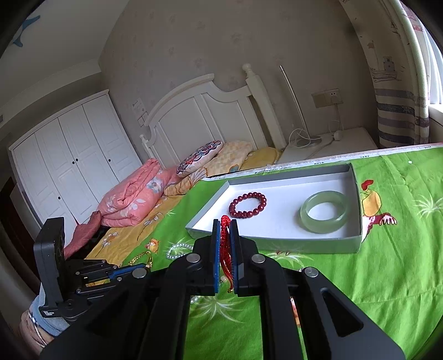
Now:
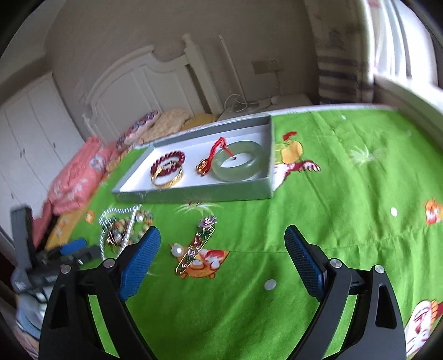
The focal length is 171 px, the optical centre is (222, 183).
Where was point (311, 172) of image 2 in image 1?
[389, 225]
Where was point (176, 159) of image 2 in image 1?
[257, 202]
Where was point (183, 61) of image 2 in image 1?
[245, 92]
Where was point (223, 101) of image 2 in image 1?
[287, 135]
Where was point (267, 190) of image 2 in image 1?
[357, 246]
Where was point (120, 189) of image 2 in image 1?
[195, 225]
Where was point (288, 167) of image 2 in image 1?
[370, 220]
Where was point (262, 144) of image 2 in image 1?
[345, 194]
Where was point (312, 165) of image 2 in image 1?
[390, 218]
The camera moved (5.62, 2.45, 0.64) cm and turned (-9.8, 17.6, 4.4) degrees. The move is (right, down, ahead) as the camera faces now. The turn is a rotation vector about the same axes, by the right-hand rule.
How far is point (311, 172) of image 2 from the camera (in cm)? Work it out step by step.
In image 1: (389, 225)
Lens distortion: too large to triangulate
Estimated depth ≈ 19.2 cm
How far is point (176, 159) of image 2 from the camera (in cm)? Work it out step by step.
In image 1: (257, 202)
Lens distortion: small
Corrected for the turn = (257, 202) rotated by (9.8, -17.6, -4.4) degrees = (204, 172)
Disparity in x = 204 - 176 = 28 px
Pixels from centre = 204 - 222 = -18 px
Depth = (focal length · move right - pixels from centre · move ahead) / disparity = (171 · 5.62 - (-18) · 0.64) / 28 = (961.02 - (-11.52)) / 28 = 972.54 / 28 = 34.7 cm
